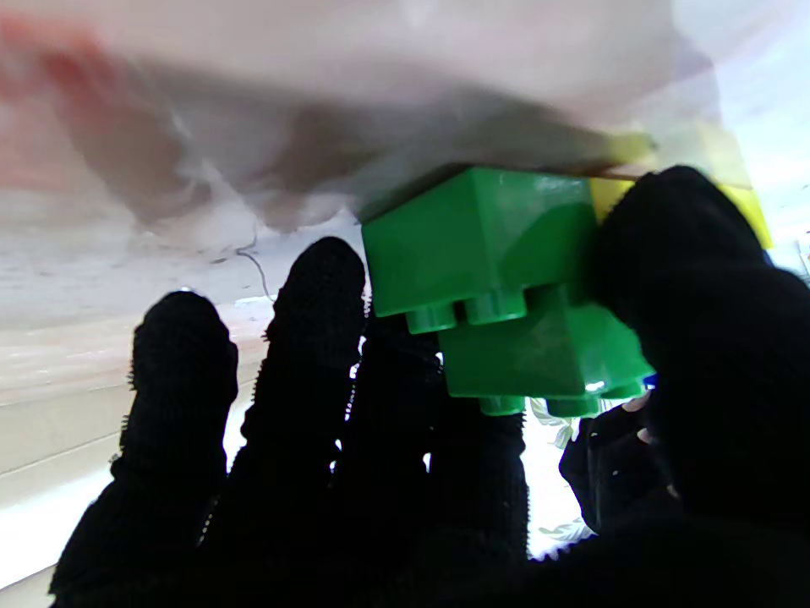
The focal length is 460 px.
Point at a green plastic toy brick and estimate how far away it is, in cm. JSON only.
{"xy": [474, 249], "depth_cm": 7.3}
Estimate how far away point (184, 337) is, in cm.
9.2
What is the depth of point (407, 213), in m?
0.082
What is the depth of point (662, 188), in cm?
7.4
